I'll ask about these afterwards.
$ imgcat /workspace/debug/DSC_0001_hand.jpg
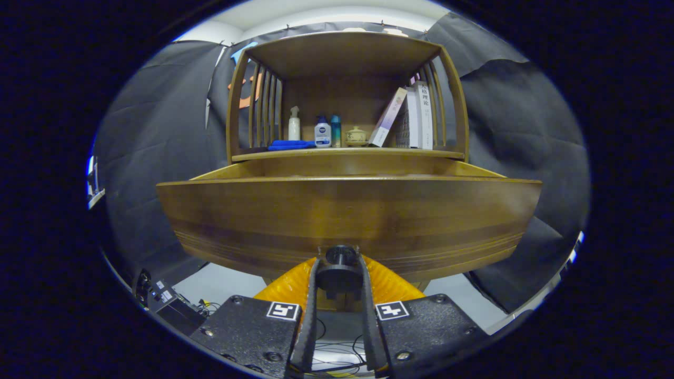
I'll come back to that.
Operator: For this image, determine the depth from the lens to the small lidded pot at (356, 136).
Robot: 563 mm
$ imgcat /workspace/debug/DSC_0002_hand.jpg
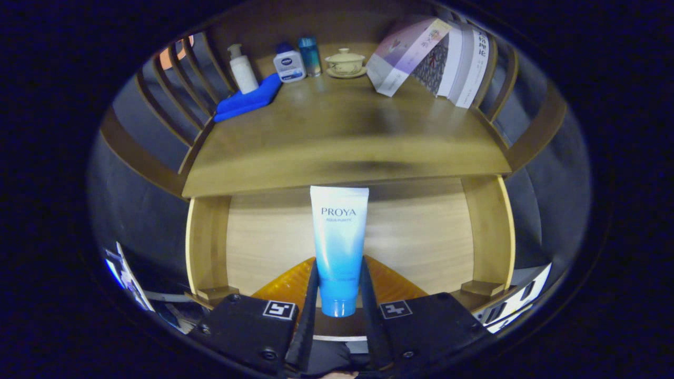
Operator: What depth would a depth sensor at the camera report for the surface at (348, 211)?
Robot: 117 mm
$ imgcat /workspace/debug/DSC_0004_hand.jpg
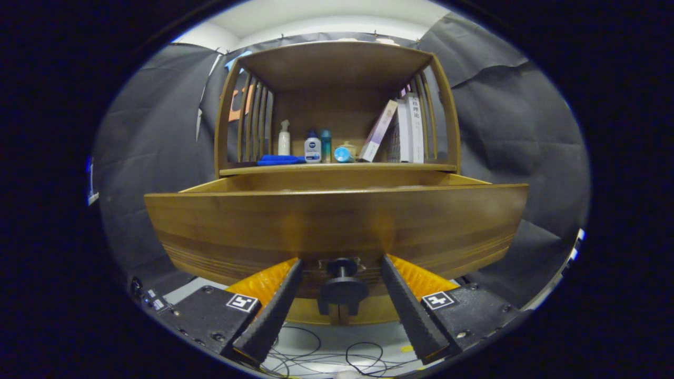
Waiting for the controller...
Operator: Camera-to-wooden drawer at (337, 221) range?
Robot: 129 mm
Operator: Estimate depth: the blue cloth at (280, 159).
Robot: 507 mm
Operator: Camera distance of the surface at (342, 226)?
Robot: 131 mm
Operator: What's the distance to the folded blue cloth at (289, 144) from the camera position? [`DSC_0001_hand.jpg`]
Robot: 514 mm
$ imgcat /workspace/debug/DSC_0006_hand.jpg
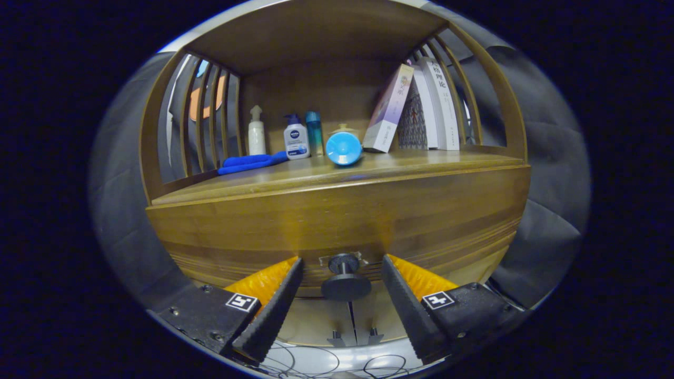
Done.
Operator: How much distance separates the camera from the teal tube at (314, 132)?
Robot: 435 mm
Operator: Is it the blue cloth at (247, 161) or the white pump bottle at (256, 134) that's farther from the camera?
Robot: the white pump bottle
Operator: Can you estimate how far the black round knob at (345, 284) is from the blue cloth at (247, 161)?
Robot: 336 mm
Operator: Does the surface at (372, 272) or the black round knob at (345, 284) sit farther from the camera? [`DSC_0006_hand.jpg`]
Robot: the surface at (372, 272)
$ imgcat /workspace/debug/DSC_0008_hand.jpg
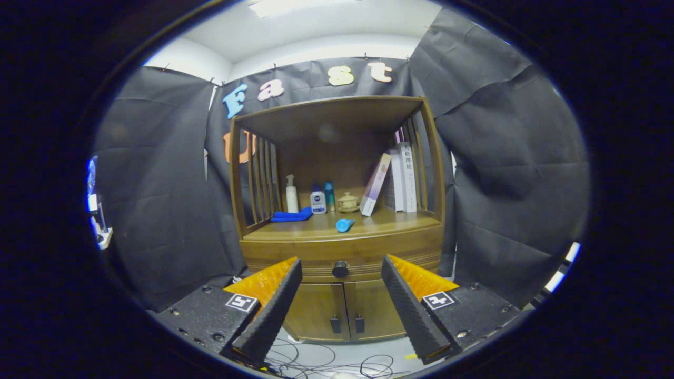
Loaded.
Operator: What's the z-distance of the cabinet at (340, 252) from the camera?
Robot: 378 mm
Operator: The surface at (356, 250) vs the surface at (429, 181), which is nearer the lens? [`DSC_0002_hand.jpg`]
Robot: the surface at (356, 250)
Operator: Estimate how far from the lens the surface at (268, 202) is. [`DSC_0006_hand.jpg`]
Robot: 116 mm
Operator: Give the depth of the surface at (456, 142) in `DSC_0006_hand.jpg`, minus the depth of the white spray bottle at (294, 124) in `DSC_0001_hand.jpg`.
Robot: -295 mm
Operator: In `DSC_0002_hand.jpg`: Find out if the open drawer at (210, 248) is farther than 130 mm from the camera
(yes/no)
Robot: yes
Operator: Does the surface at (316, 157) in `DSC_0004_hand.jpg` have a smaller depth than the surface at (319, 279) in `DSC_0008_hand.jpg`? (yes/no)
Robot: no
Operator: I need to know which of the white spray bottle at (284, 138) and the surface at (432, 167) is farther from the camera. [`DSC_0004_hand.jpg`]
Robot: the white spray bottle at (284, 138)
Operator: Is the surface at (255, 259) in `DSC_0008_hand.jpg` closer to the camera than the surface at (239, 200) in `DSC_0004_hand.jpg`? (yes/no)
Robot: no
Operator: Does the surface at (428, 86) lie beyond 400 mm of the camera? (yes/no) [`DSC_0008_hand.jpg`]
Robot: yes
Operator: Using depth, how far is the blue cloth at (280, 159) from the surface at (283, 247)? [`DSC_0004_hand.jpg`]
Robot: 434 mm
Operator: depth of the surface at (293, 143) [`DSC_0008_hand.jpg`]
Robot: 749 mm
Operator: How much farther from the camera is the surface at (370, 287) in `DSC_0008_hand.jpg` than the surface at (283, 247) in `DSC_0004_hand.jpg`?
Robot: 239 mm
